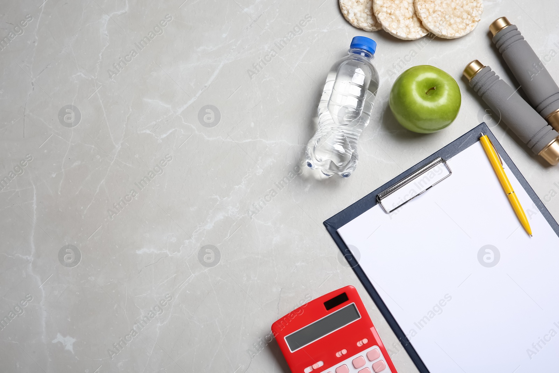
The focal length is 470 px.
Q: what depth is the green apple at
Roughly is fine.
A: Around 53 centimeters
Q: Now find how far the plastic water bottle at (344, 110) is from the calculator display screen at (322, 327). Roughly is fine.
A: Around 26 centimeters
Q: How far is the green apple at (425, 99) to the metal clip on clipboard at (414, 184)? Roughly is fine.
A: Around 11 centimeters
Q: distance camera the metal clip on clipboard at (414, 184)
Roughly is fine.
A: Around 57 centimeters
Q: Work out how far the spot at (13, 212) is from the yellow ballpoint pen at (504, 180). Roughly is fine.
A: Around 61 centimeters
